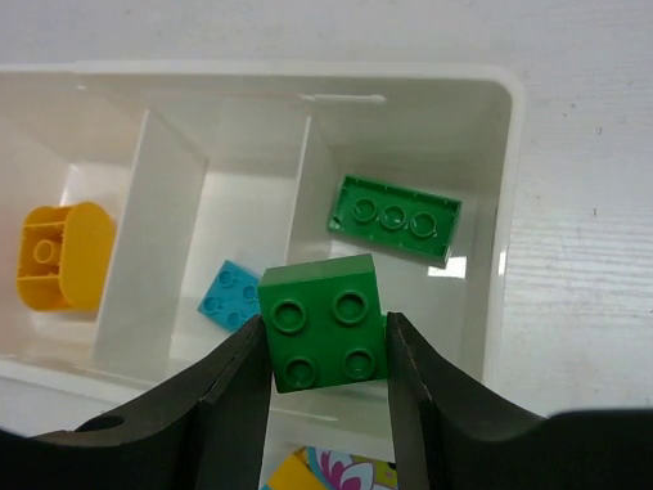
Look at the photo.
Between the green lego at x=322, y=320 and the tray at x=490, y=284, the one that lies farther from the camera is the tray.
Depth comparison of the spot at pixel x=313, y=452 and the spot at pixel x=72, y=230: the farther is the spot at pixel x=72, y=230.
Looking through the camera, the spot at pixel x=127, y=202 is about 24.6 cm away.
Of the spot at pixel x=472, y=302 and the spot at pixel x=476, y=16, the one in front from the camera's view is the spot at pixel x=472, y=302.
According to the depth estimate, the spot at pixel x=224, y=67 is 21.8 cm from the camera.
